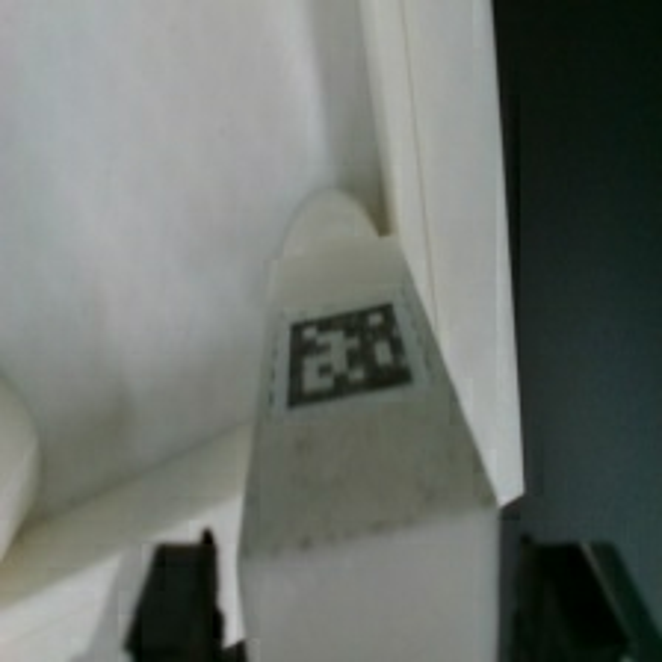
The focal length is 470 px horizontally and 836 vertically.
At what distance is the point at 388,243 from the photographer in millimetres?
109

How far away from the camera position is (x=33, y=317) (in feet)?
0.459

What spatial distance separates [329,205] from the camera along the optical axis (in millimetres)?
133

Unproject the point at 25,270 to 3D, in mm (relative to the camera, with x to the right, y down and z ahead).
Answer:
(-91, -9, 137)

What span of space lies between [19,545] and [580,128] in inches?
7.57

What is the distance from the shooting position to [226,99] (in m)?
0.133

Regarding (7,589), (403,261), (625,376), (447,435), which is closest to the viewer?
(447,435)

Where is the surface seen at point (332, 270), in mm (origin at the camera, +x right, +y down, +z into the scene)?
(-1, -7, 105)

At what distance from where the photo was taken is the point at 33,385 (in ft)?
0.473

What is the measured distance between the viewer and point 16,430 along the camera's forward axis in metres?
0.140

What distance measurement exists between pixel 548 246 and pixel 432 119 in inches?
2.47

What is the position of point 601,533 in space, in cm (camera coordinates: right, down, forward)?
(10.2, 4.5, 18.1)

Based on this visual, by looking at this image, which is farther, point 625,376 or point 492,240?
point 625,376

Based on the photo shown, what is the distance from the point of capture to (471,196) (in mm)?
119

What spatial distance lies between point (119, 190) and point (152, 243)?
12 millimetres

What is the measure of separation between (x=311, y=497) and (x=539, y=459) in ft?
0.443

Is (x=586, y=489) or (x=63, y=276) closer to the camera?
(x=63, y=276)

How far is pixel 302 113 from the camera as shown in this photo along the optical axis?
135 mm

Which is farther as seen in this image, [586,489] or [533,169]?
[586,489]

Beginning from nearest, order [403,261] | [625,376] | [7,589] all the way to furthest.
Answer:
[403,261] < [7,589] < [625,376]

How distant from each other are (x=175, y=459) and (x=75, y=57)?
7.2 cm

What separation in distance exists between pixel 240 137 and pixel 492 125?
6.9cm

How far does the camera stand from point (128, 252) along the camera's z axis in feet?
0.455
